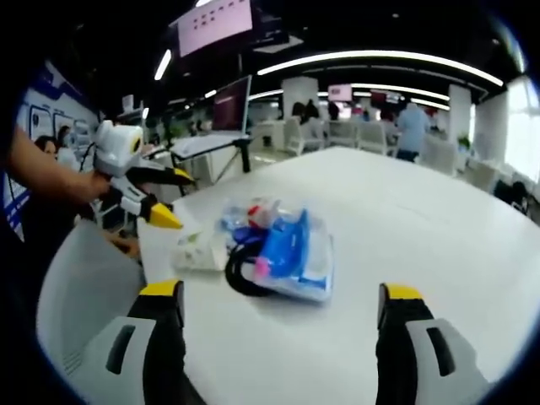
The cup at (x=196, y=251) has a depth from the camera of 25 cm.
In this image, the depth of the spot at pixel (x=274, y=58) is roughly 351 cm.
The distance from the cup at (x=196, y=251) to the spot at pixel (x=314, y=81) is 562 cm.
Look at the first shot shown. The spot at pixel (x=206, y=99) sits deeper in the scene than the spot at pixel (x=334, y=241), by 385 cm.
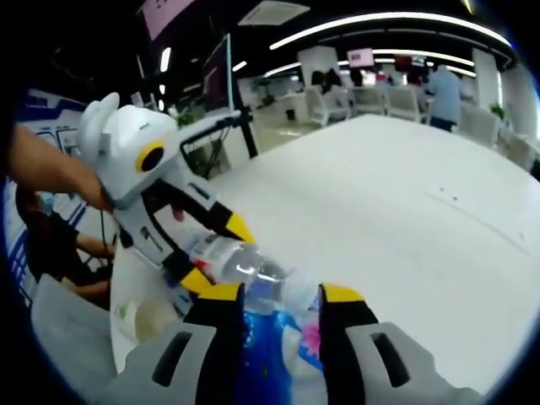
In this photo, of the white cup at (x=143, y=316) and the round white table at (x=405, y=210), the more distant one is the round white table.
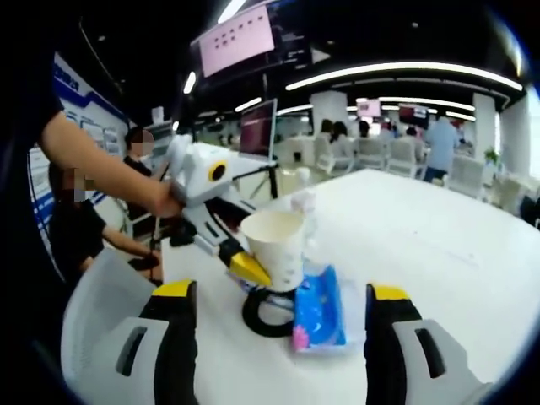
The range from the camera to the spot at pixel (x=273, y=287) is 19 cm.
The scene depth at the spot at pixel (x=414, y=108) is 213 cm.
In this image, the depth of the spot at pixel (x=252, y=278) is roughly 18 cm.
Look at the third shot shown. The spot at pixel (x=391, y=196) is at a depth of 62 cm.
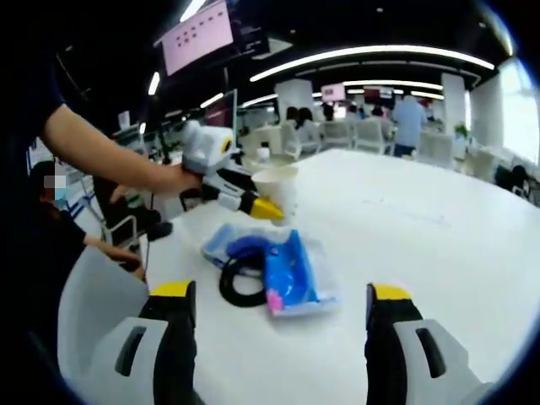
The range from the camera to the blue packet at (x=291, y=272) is 26 cm.
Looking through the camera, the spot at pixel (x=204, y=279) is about 30 cm away.
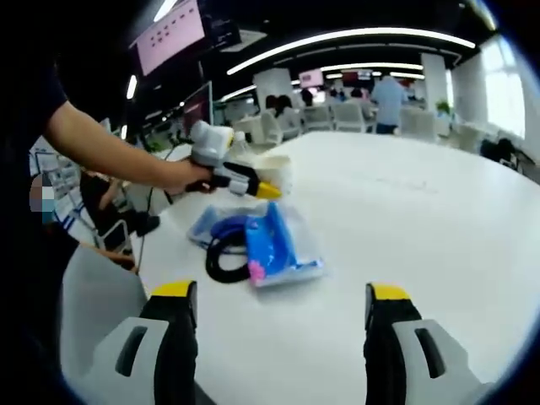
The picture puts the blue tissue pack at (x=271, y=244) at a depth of 27 cm.
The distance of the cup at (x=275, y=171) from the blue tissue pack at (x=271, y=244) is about 13 cm.
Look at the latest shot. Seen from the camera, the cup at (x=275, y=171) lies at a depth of 31 cm.
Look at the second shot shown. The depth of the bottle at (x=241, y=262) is 14 cm.
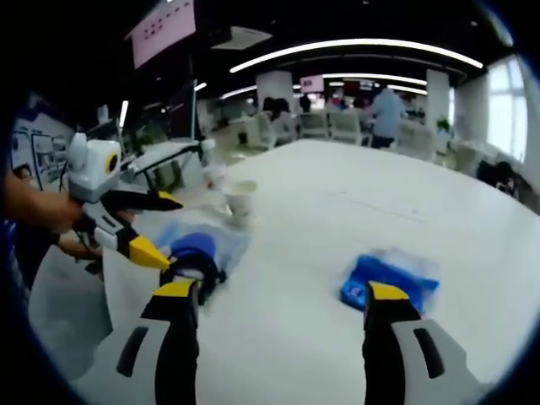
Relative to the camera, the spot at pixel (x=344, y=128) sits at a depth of 225 cm.
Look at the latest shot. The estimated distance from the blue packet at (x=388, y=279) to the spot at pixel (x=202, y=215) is 42 cm.
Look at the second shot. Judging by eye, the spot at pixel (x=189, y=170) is 16 cm from the camera.
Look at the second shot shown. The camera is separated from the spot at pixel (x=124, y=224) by 11 cm.
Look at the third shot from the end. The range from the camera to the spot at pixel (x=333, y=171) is 73 cm.
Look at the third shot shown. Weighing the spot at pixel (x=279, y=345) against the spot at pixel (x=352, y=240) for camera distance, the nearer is the spot at pixel (x=279, y=345).
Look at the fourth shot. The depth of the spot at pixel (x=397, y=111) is 188 cm.
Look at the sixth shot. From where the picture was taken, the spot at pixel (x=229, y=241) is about 32 cm away.
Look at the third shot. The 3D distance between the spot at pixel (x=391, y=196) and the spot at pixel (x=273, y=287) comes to 66 cm.
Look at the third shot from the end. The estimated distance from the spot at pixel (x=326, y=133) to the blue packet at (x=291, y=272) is 287 cm.
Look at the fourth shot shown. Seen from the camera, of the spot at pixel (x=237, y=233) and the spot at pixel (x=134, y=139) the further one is the spot at pixel (x=134, y=139).
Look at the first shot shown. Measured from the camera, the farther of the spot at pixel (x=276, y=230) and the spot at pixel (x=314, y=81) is the spot at pixel (x=314, y=81).
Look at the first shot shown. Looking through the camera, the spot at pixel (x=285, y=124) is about 264 cm away.
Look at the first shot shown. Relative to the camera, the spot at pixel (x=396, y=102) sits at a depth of 229 cm.
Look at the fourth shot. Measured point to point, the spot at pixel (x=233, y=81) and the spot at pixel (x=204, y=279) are 572 cm apart.
